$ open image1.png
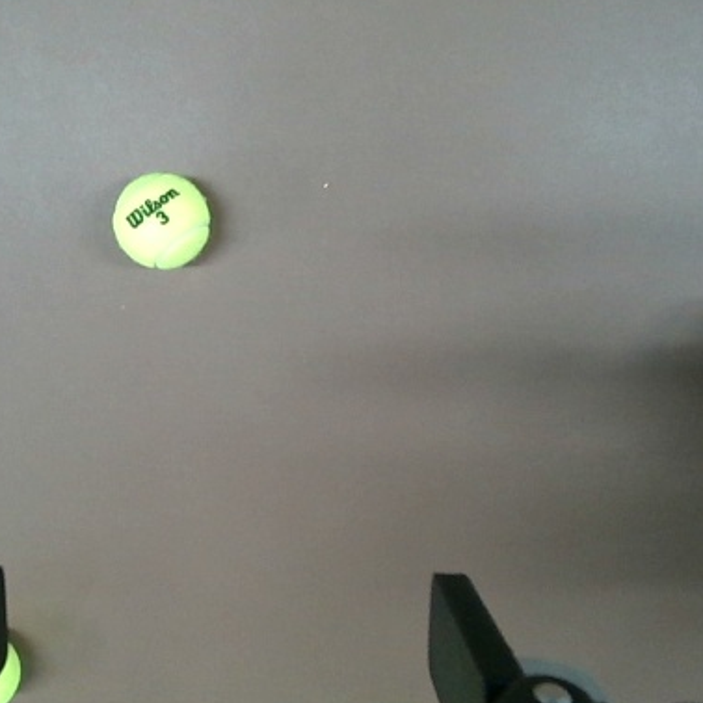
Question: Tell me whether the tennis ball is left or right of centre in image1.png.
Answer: left

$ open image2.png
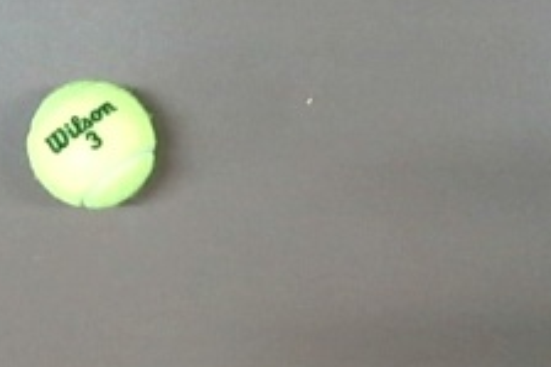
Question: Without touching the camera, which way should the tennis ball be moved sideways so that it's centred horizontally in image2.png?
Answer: right

